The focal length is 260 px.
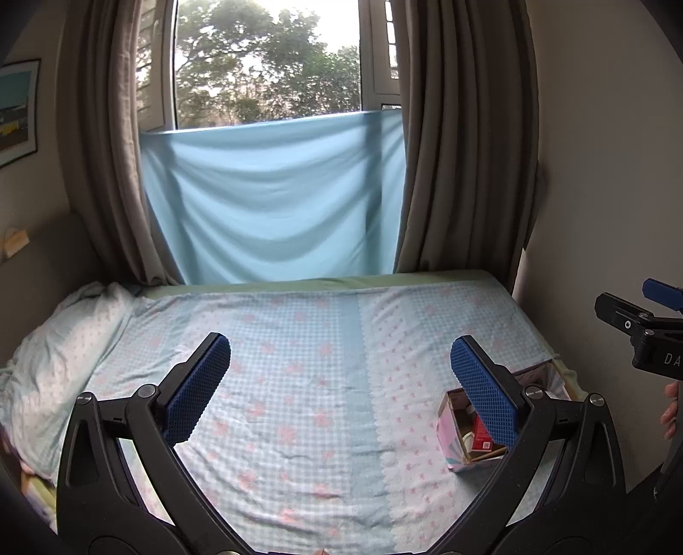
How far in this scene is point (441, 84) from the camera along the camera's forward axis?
2.118 feet

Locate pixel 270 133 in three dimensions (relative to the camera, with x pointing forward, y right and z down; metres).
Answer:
(0.951, -0.291, -0.537)

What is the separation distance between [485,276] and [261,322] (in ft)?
2.95

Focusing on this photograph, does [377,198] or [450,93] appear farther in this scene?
[377,198]

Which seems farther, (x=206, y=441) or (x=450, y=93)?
(x=450, y=93)

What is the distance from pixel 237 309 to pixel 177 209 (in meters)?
0.59

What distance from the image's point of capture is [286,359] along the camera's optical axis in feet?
2.37

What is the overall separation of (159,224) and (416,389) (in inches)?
48.36

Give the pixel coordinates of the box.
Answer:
[448,432]

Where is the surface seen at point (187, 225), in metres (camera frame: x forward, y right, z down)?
(1.094, -0.741, -0.192)

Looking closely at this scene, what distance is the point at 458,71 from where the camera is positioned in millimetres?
620

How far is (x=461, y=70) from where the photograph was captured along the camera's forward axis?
2.010 feet

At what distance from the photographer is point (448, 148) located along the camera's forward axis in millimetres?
775

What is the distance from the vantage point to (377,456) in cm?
45.8

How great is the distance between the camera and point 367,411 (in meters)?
0.56

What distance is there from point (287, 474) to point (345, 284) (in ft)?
2.31

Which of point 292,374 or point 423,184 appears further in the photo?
point 423,184

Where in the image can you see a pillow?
[56, 353]

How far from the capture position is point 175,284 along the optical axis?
3.542ft
